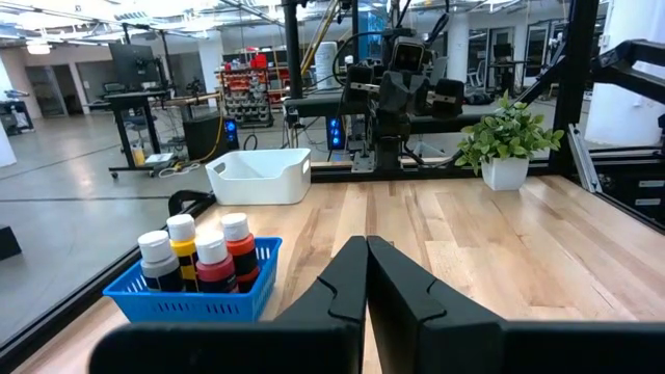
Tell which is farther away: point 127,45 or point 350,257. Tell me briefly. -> Point 127,45 is the more distant one.
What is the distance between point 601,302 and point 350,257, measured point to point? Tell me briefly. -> Looks like 0.38 meters.
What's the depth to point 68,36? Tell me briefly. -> Its depth is about 4.47 meters.
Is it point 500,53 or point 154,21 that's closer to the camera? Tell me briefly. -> Should be point 500,53.
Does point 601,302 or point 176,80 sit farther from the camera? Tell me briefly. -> Point 176,80 is further.
